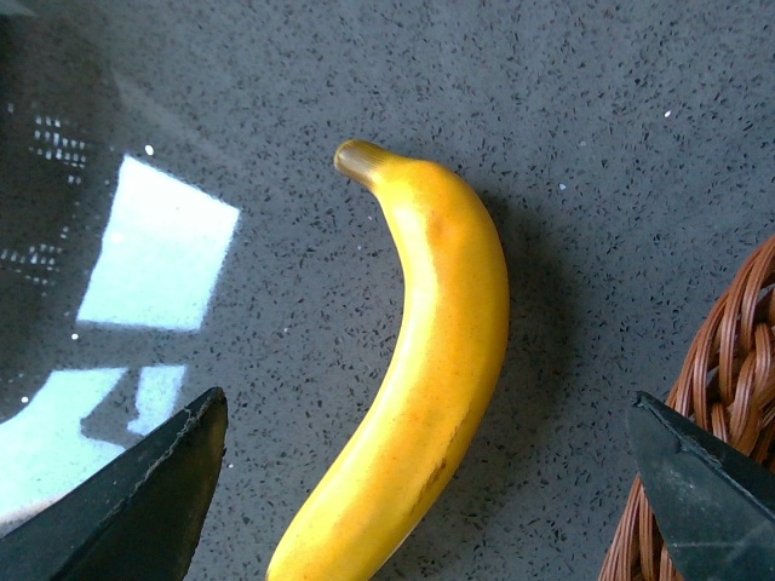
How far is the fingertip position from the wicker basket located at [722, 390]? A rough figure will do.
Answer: approximately 8 cm
